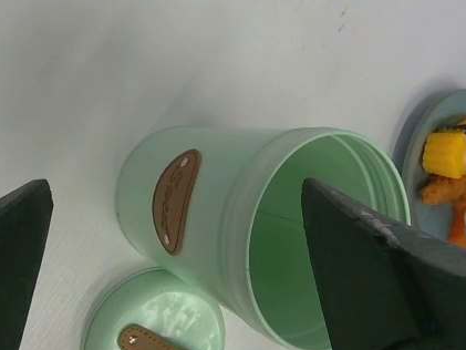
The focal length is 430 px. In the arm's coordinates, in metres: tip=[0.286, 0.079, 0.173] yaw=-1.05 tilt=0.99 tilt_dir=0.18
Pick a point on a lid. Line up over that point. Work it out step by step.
Lid: pixel (155, 335)
Where the gripper would land: (68, 166)
Gap right in the picture ≈ 0.055 m
Gap up in the picture ≈ -0.116 m
Picture right, in the arm's axes = (cos(yaw), sin(yaw)) = (cos(-1.05), sin(-1.05)) = (0.498, -0.867)
Picture up, in the arm's axes = (-sin(yaw), cos(yaw)) = (0.867, 0.498)
Move = gap right × picture right + gap up × picture up = 0.055 × (0.498, -0.867) + (-0.116) × (0.867, 0.498) = (-0.073, -0.105) m
Target = tip + move = (0.286, 0.079) + (-0.073, -0.105) = (0.213, -0.026) m
Length of the move = √((-0.073)² + (-0.105)²) = 0.128 m
Lined up already (within 0.02 m)? 0.128 ≥ 0.02, so no
